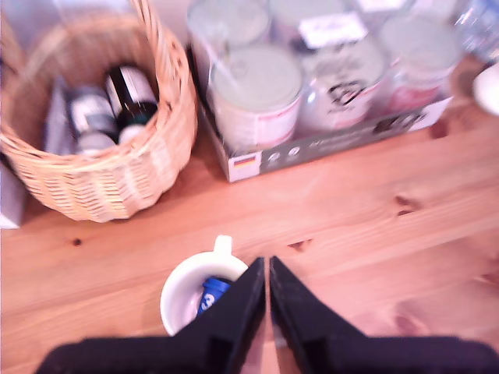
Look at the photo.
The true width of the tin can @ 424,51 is 76 millimeters.
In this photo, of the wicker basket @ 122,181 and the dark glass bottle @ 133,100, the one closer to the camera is the wicker basket.
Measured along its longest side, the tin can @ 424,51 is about 107 millimeters.
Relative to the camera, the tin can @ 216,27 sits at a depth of 404 millimeters.
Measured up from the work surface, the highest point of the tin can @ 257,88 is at 123 millimeters.
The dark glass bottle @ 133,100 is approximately 51 millimeters in width.
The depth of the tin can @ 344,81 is 374 millimeters.
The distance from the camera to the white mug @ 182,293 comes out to 327 millimeters.
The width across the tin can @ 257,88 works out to 91 millimeters.
